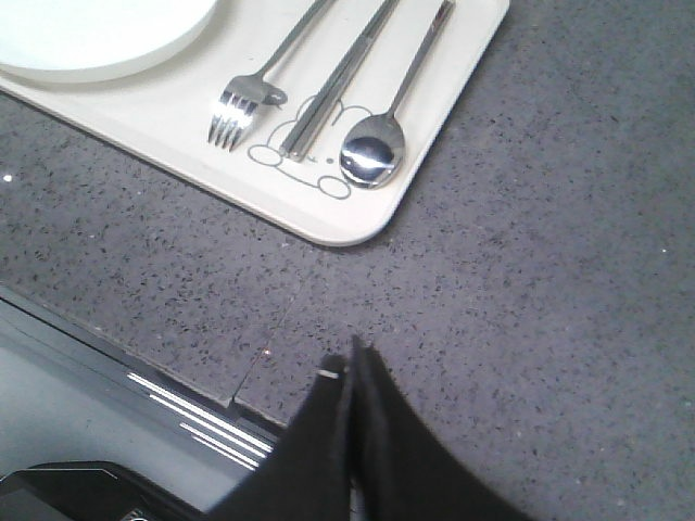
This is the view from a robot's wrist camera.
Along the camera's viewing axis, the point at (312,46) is 0.37 metres out.
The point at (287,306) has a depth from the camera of 0.28 metres.
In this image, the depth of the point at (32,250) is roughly 0.28 metres.
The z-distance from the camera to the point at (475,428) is 0.26 metres.
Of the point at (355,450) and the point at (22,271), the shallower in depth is the point at (355,450).
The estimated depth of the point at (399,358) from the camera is 0.27 metres.
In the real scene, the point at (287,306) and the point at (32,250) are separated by 0.14 metres, point to point.
